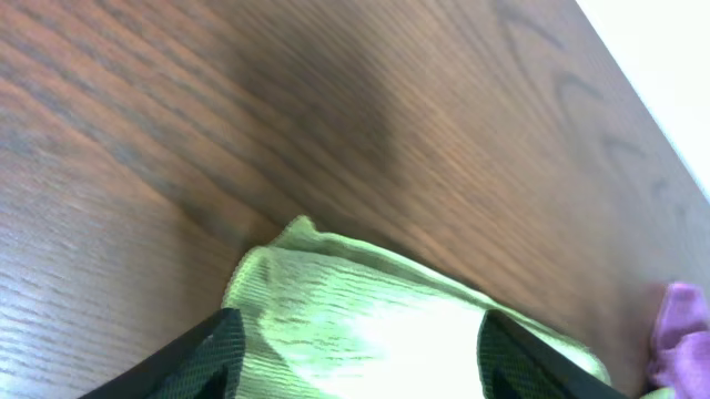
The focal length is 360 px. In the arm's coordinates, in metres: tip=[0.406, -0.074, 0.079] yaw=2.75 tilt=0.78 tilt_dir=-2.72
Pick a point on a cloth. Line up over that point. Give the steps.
Cloth: pixel (363, 323)
Going straight down, the gripper lands at: (250, 285)
Offset right in the picture ≈ 0.060 m
Offset up in the picture ≈ -0.024 m
Picture right, in the arm's axes = (cos(yaw), sin(yaw)) = (cos(2.75), sin(2.75)) = (-0.924, 0.382)
Picture up, in the arm's axes = (-sin(yaw), cos(yaw)) = (-0.382, -0.924)
Move = offset right · picture right + offset up · picture up = 0.060 · (-0.924, 0.382) + (-0.024) · (-0.382, -0.924) = (-0.046, 0.045) m
Goal = tip + move = (0.406, -0.074) + (-0.046, 0.045) = (0.360, -0.029) m
Distance to move = √((-0.046)² + 0.045²) = 0.064 m
Lined up before the move (within 0.02 m)? 0.064 ≥ 0.02, so no
